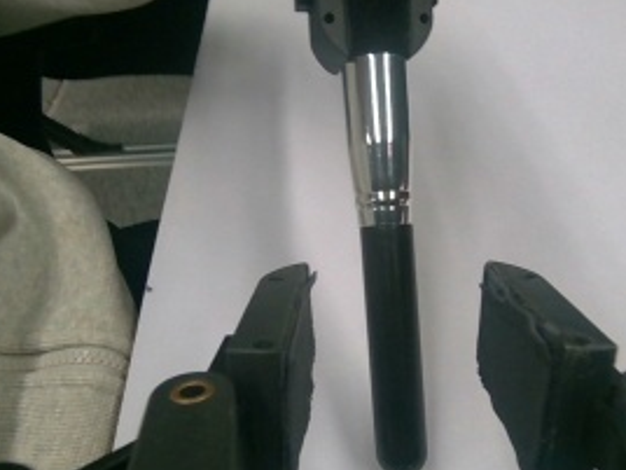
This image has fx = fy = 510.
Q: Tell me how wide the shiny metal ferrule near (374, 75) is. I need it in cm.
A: 1.8 cm.
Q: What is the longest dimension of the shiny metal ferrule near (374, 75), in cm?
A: 4.9 cm.
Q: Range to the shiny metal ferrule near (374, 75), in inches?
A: 5.9 in.
